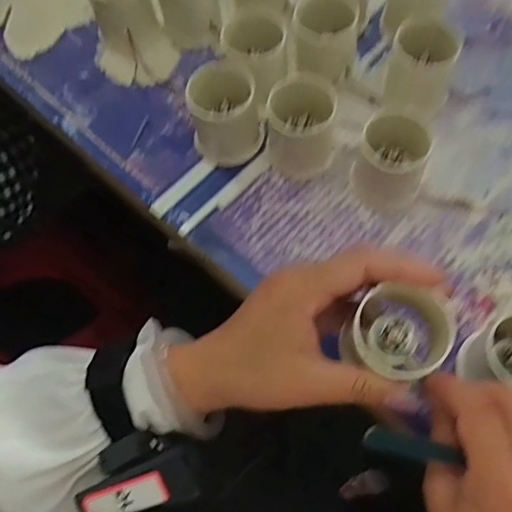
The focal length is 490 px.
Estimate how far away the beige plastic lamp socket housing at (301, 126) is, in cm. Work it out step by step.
Edges: (301, 74), (301, 179)
Actual span ≈ 8.0 cm
Span in the image = 179 − 74 = 105 px
Distance from the camera = focal length × actual span ÷ span in the image = 490 × 8.0 ÷ 105 = 37.3 cm
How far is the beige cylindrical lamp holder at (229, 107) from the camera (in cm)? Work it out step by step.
Edges: (213, 60), (235, 166)
Actual span ≈ 8.5 cm
Span in the image = √((235 − 213)² + (166 − 60)²) = 108 px
Distance from the camera = focal length × actual span ÷ span in the image = 490 × 8.5 ÷ 108 = 38.6 cm
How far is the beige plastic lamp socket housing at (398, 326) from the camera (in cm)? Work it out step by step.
Edges: (339, 332), (456, 332)
Actual span ≈ 6.4 cm
Span in the image = 456 − 339 = 117 px
Distance from the camera = focal length × actual span ÷ span in the image = 490 × 6.4 ÷ 117 = 26.8 cm
